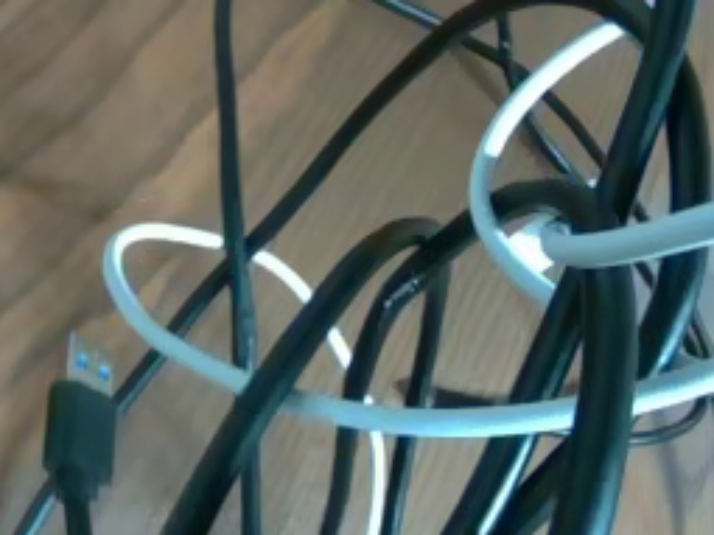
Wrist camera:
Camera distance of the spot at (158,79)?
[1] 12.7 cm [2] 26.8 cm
2
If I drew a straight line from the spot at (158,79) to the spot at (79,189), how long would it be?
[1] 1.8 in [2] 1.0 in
1
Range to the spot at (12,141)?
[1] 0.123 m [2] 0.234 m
2
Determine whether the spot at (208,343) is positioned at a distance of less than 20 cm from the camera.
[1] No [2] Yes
1
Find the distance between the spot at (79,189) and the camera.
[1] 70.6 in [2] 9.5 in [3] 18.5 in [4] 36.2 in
2
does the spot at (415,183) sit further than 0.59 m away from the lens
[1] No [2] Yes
1
